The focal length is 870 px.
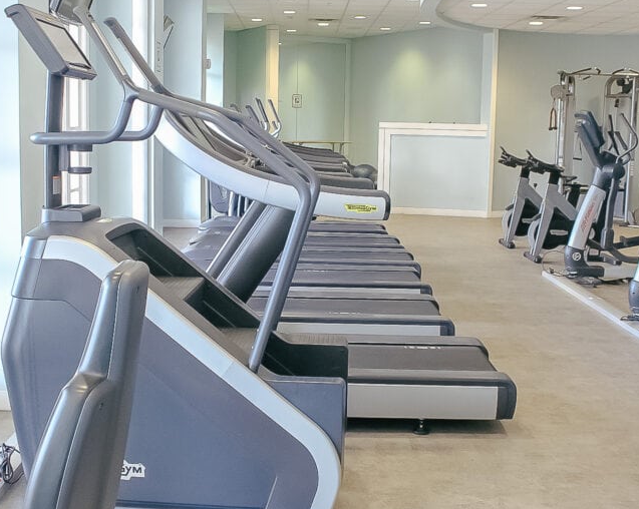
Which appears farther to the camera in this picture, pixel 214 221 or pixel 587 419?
pixel 214 221

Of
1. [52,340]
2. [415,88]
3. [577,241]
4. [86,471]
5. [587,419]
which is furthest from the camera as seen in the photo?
[415,88]

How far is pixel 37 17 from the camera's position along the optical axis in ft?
7.28

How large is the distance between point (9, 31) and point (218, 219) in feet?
14.4

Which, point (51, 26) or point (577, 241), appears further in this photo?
point (577, 241)

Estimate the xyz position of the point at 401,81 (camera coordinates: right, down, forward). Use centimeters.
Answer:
(144, -302, 1524)

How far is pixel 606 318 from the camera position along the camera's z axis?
562 centimetres

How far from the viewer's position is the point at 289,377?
7.87ft

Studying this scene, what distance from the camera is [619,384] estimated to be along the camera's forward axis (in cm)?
413

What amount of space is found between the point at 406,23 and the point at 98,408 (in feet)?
45.0

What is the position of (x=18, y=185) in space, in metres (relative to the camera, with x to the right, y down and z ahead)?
(-1.13, -0.26, 3.26)

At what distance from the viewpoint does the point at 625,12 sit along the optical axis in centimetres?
1007

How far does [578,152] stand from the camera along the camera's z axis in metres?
12.5

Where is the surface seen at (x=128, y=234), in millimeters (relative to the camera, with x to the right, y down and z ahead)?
(-578, -59, 2639)

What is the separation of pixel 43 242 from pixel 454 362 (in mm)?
1989

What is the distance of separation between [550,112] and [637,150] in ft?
4.30

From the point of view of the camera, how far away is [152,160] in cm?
740

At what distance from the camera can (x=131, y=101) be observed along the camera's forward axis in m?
2.20

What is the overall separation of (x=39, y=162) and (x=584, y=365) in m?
2.82

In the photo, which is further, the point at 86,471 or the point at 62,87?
the point at 62,87

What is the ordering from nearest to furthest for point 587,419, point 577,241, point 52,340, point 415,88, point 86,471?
point 86,471 → point 52,340 → point 587,419 → point 577,241 → point 415,88

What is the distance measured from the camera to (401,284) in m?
5.38

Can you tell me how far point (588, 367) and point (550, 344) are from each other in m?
0.49
